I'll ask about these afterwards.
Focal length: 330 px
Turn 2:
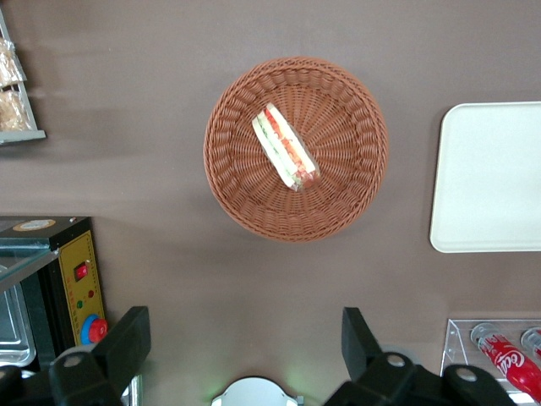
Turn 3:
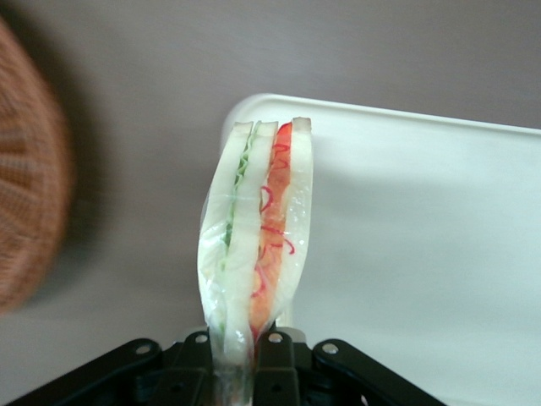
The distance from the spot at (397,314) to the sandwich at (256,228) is 212 mm.
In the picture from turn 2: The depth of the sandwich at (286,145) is 480 mm.
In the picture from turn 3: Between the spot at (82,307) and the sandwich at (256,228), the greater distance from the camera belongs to the spot at (82,307).
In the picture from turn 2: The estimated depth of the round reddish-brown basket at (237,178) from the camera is 579 mm.
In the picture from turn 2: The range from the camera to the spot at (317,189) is 582 mm.
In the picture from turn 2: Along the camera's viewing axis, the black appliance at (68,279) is 543 mm out.
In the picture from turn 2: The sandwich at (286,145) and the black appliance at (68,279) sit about 422 mm from each other.
